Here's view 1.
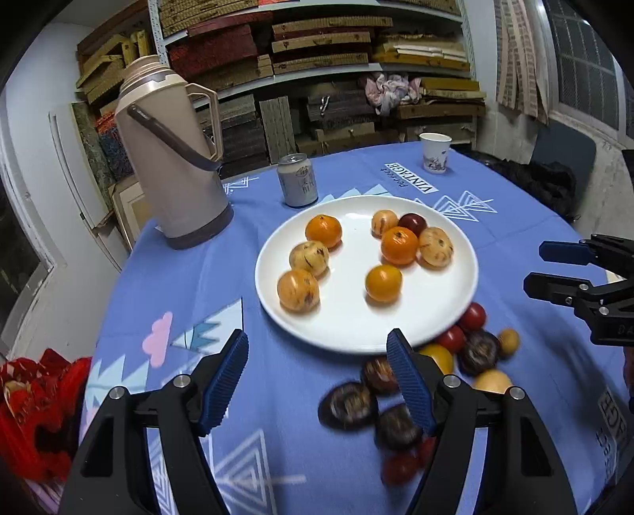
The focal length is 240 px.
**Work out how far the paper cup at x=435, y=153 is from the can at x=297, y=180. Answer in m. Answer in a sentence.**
I get 0.310 m.

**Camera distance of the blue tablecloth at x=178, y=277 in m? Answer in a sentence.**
It's about 0.356 m away.

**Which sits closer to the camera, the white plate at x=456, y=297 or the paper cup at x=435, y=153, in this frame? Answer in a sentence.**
Pretty sure it's the white plate.

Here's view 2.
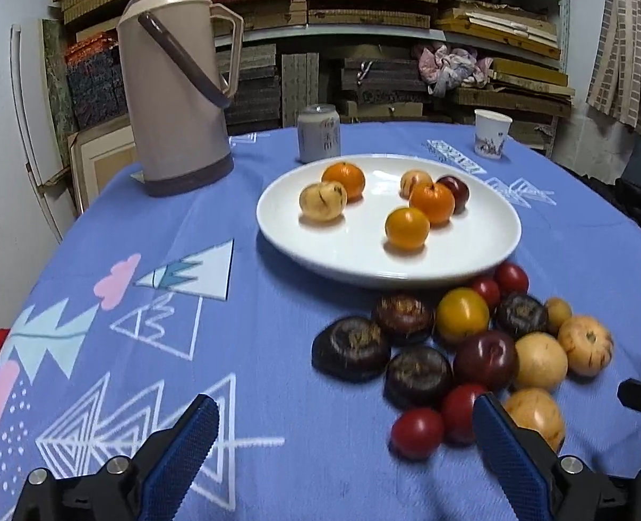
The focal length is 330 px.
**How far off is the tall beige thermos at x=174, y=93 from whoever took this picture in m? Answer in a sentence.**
The tall beige thermos at x=174, y=93 sits about 0.384 m away.

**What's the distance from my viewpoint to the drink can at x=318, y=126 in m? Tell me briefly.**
Depth: 0.456 m.

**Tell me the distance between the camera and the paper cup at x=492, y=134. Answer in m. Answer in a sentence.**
The depth is 0.506 m.

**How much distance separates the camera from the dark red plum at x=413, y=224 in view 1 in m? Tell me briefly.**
Looks like 0.285 m.

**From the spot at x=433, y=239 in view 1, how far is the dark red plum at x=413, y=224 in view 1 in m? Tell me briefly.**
Straight line: 0.039 m.

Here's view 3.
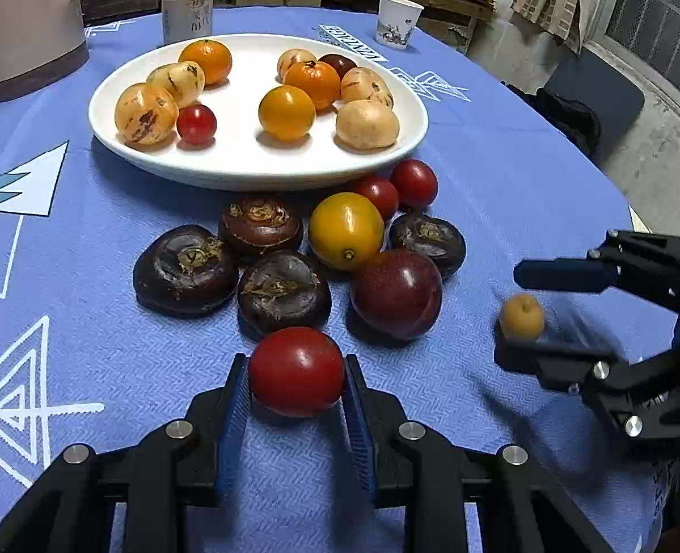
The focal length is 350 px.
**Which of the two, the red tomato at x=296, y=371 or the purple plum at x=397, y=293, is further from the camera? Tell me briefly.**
Farther: the purple plum

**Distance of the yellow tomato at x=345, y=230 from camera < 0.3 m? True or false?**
true

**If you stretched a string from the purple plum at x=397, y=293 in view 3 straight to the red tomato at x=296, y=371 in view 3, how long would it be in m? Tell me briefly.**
About 0.052 m.

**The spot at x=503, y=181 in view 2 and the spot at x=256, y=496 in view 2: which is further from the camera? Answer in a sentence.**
The spot at x=503, y=181 in view 2 is further away.

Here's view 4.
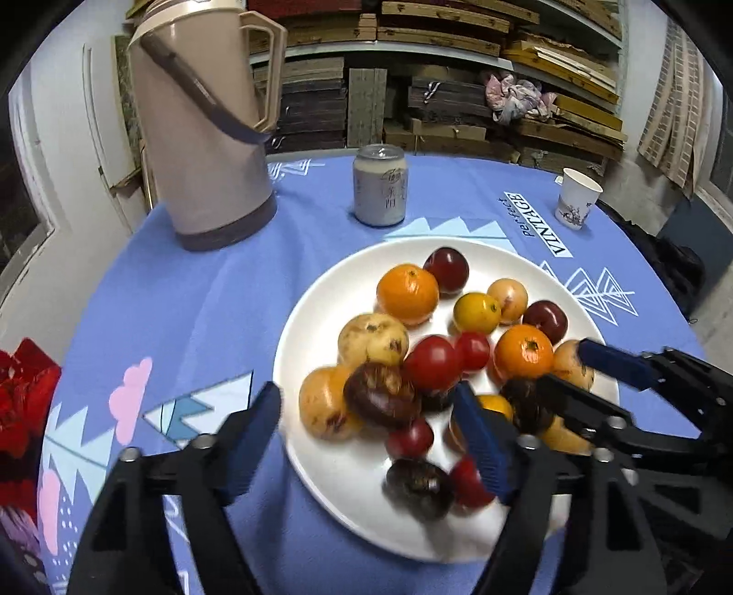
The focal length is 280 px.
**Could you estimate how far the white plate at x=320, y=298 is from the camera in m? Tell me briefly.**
0.213 m, roughly.

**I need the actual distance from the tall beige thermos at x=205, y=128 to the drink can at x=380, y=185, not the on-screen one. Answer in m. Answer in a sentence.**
That's roughly 0.203 m.

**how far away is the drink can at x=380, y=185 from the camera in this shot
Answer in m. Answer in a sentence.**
The depth is 0.288 m.

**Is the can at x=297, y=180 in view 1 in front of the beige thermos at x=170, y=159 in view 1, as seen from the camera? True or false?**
false

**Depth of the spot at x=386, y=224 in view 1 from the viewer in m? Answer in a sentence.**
Its depth is about 0.310 m.

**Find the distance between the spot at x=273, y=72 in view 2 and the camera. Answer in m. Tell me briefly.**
1.239 m, roughly.

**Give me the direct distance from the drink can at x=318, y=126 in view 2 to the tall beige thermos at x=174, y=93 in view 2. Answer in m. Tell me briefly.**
About 0.216 m, straight-line.

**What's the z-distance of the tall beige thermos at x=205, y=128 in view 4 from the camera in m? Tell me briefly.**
0.207 m from the camera.

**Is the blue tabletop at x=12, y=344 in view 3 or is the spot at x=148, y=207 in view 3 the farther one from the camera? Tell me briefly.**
Farther: the spot at x=148, y=207 in view 3

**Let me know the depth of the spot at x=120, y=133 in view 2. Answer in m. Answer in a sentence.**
I'd say 1.164 m.

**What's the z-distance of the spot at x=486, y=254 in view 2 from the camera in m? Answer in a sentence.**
The depth is 0.268 m.

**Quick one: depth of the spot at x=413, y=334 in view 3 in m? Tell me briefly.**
0.147 m.

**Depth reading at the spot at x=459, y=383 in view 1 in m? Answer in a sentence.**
It's 0.067 m away.

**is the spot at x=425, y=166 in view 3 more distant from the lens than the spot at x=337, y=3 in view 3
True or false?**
false

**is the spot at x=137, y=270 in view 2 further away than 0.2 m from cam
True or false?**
true

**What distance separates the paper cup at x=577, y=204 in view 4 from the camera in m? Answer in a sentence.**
I'd say 0.322 m.

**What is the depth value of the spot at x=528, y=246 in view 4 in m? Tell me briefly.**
0.316 m.

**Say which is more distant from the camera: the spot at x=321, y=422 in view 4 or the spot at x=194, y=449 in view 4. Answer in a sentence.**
The spot at x=321, y=422 in view 4 is further away.

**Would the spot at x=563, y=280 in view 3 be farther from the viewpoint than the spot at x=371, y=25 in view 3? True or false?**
false

